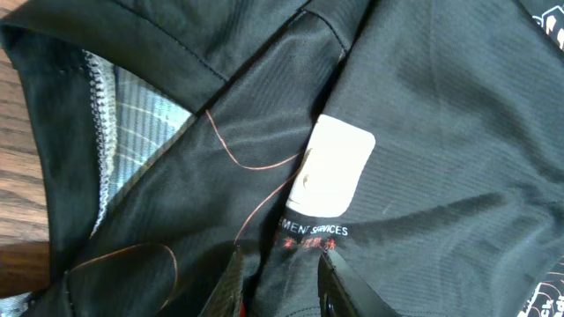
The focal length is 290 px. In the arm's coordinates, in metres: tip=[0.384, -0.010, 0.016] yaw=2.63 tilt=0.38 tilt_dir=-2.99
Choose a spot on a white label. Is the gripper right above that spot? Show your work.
White label: at (341, 144)
Where the gripper would land: (259, 222)
Error right in the picture ≈ 0.040 m
Error up in the picture ≈ 0.031 m
Picture right, in the arm's axes = (cos(yaw), sin(yaw)) = (cos(2.63), sin(2.63)) = (-0.872, 0.490)
Picture up, in the arm's axes = (-sin(yaw), cos(yaw)) = (-0.490, -0.872)
Move = error right × picture right + error up × picture up = 0.040 × (-0.872, 0.490) + 0.031 × (-0.490, -0.872) = (-0.050, -0.007) m
Goal = tip + move = (0.384, -0.010) + (-0.050, -0.007) = (0.334, -0.017) m
Distance to move = √((-0.050)² + (-0.007)²) = 0.050 m
Lined up (within 0.02 m)? 0.050 ≥ 0.02, so no
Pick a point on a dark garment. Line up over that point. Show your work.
Dark garment: at (435, 73)
Where the gripper would land: (259, 222)
Error right in the picture ≈ 0.089 m
Error up in the picture ≈ 0.065 m
Picture right, in the arm's axes = (cos(yaw), sin(yaw)) = (cos(2.63), sin(2.63)) = (-0.872, 0.490)
Picture up, in the arm's axes = (-sin(yaw), cos(yaw)) = (-0.490, -0.872)
Move = error right × picture right + error up × picture up = 0.089 × (-0.872, 0.490) + 0.065 × (-0.490, -0.872) = (-0.109, -0.013) m
Goal = tip + move = (0.384, -0.010) + (-0.109, -0.013) = (0.275, -0.023) m
Distance to move = √((-0.109)² + (-0.013)²) = 0.110 m
Lined up before moving (within 0.02 m)? 0.110 ≥ 0.02, so no
